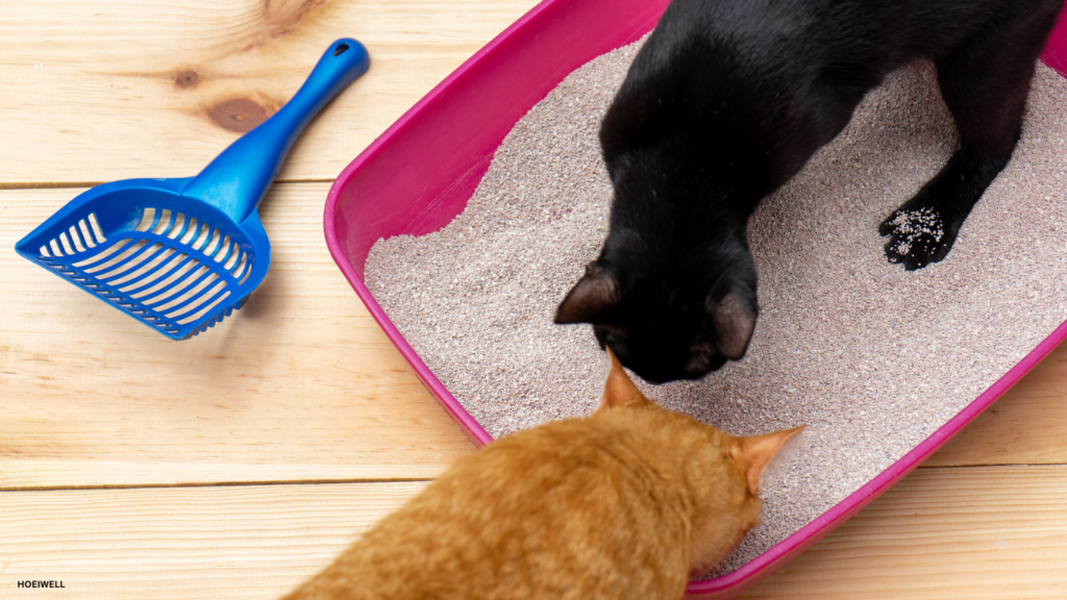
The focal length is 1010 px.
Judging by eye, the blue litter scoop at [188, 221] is 26.6 inches from the camera.
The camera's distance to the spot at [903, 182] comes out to 27.1 inches.
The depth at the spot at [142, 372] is 26.0 inches.
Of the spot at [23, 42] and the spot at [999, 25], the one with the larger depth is the spot at [23, 42].
